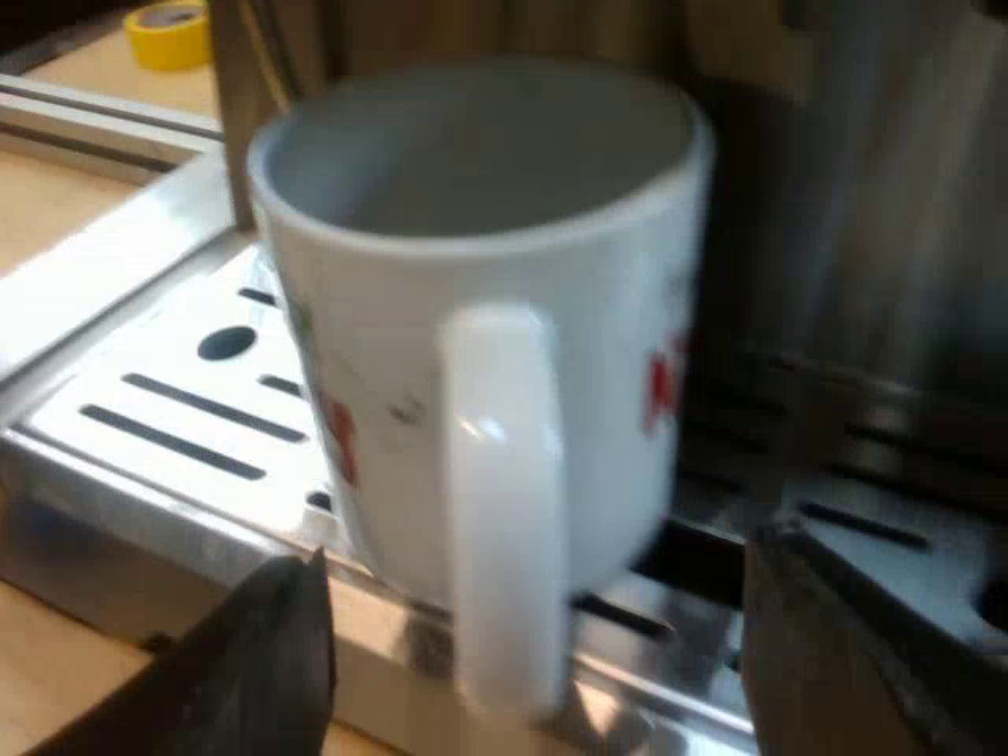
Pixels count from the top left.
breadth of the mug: 7.7 centimeters
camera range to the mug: 14.1 centimeters
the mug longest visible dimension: 12.0 centimeters
